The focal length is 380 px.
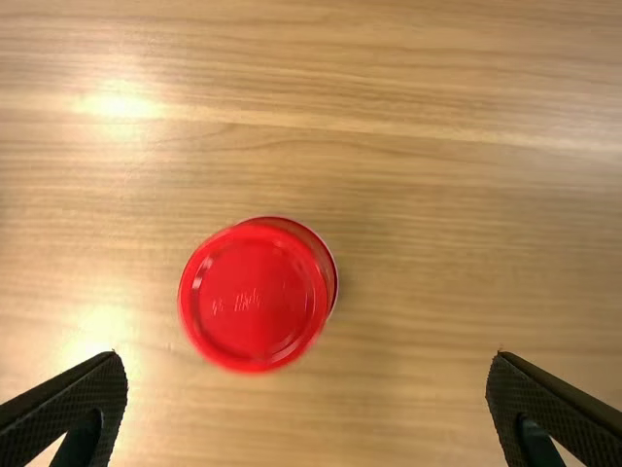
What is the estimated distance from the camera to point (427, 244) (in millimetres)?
274

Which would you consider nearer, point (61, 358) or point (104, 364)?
point (104, 364)

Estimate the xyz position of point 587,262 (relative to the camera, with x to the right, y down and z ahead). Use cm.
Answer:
(21.1, 2.0, 27.8)

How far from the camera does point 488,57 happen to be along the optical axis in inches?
11.26

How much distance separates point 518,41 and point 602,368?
253mm

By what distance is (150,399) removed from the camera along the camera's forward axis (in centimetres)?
25.9

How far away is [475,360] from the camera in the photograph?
26.9 cm

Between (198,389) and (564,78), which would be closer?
(198,389)

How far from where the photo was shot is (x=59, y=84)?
27.2 centimetres

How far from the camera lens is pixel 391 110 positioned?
11.03 inches

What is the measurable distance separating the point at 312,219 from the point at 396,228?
6.1 centimetres

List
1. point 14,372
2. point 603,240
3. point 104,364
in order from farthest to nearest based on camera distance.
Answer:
point 603,240
point 14,372
point 104,364

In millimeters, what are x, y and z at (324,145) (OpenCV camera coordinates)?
(14, -66, 276)

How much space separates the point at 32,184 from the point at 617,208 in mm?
431

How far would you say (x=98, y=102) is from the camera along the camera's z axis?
27.3 centimetres

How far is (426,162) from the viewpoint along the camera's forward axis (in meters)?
0.28

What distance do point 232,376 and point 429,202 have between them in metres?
0.19

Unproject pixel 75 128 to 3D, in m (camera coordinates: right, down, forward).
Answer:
(-0.166, -0.077, 0.270)

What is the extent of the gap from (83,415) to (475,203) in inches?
10.65

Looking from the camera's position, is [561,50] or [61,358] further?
[561,50]

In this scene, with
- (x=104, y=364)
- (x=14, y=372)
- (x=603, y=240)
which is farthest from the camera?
(x=603, y=240)

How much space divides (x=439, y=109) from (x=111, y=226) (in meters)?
0.26

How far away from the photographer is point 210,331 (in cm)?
15.2
